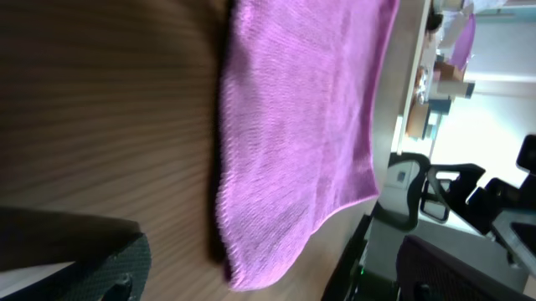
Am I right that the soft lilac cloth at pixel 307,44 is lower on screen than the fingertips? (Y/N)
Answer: N
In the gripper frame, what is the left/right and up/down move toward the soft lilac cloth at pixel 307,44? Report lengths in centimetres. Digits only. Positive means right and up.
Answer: 2.5, 5.7
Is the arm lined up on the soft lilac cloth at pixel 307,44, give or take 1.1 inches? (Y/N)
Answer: N
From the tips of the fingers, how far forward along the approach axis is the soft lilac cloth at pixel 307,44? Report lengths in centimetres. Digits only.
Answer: 11.6
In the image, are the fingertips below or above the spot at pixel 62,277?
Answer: above
